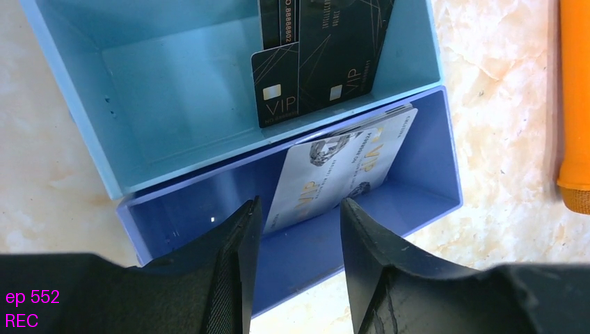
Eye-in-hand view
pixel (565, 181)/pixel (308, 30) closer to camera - Pixel (308, 30)
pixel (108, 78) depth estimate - 158mm
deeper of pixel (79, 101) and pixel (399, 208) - Pixel (399, 208)
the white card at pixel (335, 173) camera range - 177mm
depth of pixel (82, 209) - 173mm
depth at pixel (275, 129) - 187mm
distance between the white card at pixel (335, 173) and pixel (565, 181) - 280mm
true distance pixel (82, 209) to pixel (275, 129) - 122mm
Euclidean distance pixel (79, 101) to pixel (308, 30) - 107mm
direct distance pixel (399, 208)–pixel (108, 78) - 184mm
